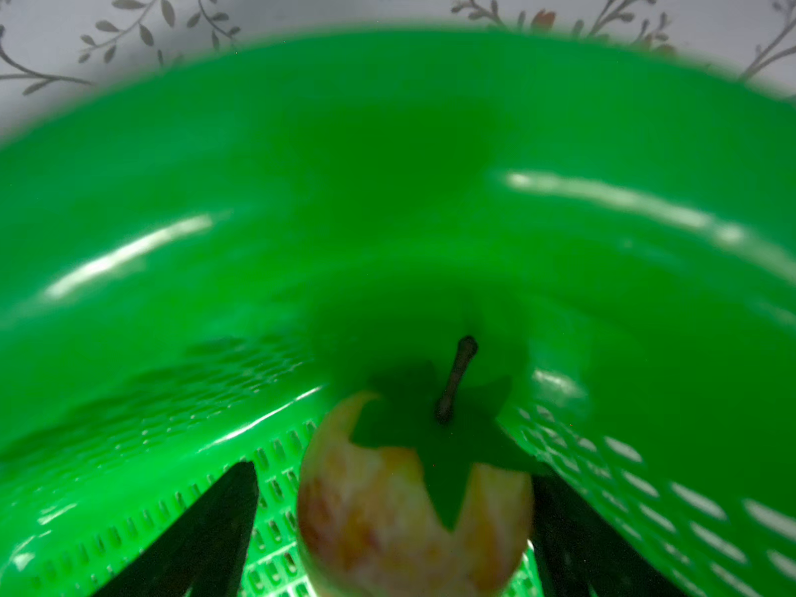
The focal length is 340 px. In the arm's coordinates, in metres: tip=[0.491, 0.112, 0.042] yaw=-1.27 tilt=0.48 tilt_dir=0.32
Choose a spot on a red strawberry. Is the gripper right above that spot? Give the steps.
Red strawberry: at (397, 516)
Going straight down, the gripper lands at: (388, 481)
Error right in the picture ≈ 0.002 m
Error up in the picture ≈ 0.007 m, ignoring height (the point only appears below the landing spot because of the viewpoint)
Picture right, in the arm's axes = (cos(yaw), sin(yaw)) = (cos(-1.27), sin(-1.27)) = (0.296, -0.955)
Picture up, in the arm's axes = (-sin(yaw), cos(yaw)) = (0.955, 0.296)
Move = error right × picture right + error up × picture up = 0.002 × (0.296, -0.955) + 0.007 × (0.955, 0.296) = (0.007, 0.000) m
Target = tip + move = (0.491, 0.112) + (0.007, 0.000) = (0.498, 0.112) m
Distance to move = √(0.007² + 0.000²) = 0.007 m
Lined up (within 0.02 m)? 0.007 < 0.02, so yes
